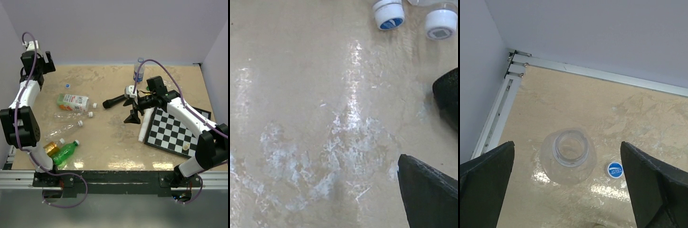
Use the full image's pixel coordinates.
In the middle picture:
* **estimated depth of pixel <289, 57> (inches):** 13.5
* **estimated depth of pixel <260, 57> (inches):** 13.4
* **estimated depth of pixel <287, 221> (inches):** 11.7
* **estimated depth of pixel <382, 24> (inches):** 13.4
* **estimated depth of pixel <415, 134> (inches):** 13.1
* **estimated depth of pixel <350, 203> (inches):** 12.1
